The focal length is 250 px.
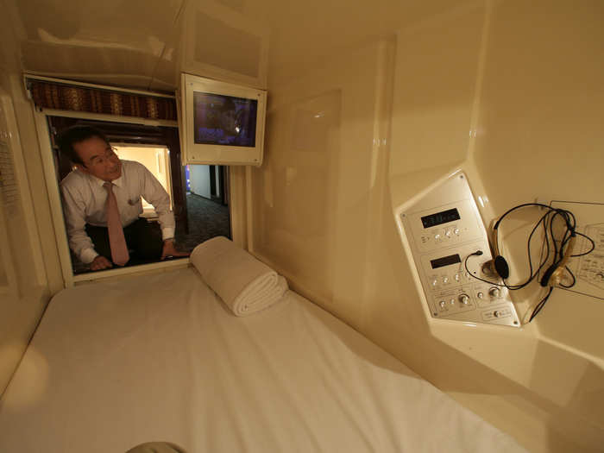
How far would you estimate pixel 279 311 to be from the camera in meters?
1.20

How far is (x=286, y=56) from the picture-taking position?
1.15 m

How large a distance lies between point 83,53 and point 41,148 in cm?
61

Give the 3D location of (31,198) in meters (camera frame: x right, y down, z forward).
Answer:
(-1.41, -0.15, 1.31)

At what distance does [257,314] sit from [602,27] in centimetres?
133

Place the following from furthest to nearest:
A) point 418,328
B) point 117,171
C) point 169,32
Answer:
1. point 117,171
2. point 169,32
3. point 418,328

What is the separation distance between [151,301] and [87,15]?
1.18 metres

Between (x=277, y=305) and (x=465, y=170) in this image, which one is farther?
(x=277, y=305)

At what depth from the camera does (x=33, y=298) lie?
1091 mm

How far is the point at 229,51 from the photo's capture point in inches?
44.5

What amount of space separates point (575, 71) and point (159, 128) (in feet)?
6.31

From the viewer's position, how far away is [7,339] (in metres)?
0.81

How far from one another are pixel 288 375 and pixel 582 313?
2.55 feet

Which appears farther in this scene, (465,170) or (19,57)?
(19,57)

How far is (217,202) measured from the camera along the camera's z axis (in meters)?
2.02

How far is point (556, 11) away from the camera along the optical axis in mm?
539

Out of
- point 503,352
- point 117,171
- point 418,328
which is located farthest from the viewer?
point 117,171

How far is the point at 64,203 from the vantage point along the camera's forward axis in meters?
1.45

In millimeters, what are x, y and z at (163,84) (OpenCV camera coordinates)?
(-839, -863, 1521)

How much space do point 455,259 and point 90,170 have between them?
1.91 m

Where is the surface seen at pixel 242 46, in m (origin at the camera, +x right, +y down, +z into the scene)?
(-0.26, -0.80, 1.11)

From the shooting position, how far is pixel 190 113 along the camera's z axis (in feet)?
4.11
